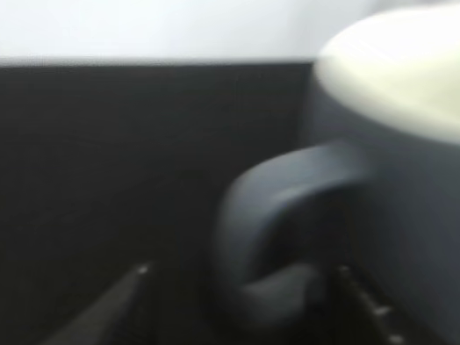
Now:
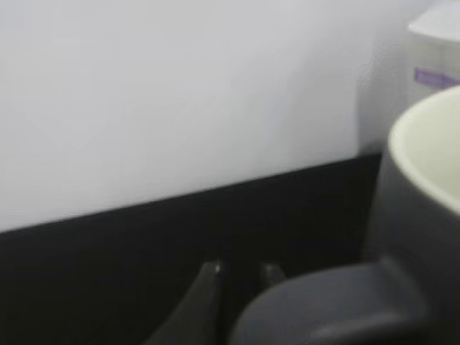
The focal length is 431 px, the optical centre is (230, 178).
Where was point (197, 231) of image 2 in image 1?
[211, 90]
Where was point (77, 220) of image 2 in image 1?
[116, 66]
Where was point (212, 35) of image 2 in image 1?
out of view
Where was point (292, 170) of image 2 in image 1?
[300, 62]
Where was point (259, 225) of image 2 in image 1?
[261, 94]
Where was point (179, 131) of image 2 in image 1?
[213, 5]
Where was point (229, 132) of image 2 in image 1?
[254, 15]
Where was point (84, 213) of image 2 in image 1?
[122, 63]
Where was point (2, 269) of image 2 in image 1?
[53, 88]
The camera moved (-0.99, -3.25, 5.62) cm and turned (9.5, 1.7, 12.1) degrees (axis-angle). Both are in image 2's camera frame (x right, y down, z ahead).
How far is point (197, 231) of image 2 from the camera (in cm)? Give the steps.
Match in image 1: (211, 90)
Lens distortion: small
Corrected for the turn = (211, 90) rotated by (-9.5, -1.7, -12.1) degrees = (188, 169)
Parallax in y = 169 − 231 = -62 px
Pixels from centre = 169 − 178 = -9 px
Depth = (focal length × move down − pixels from centre × move ahead) ÷ parallax = (431 × (-3.25) − (-9) × 5.62) ÷ (-62) = (-1400.75 − (-50.58)) ÷ (-62) = -1350.17 ÷ (-62) = 21.8 cm
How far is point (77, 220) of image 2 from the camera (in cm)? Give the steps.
Match in image 1: (116, 66)
Lens distortion: small
Corrected for the turn = (116, 66) rotated by (-9.5, -1.7, -12.1) degrees = (92, 166)
Parallax in y = 166 − 220 = -54 px
Pixels from centre = 166 − 178 = -12 px
Depth = (focal length × move down − pixels from centre × move ahead) ÷ parallax = (431 × (-3.25) − (-12) × 5.62) ÷ (-54) = (-1400.75 − (-67.44)) ÷ (-54) = -1333.31 ÷ (-54) = 24.7 cm
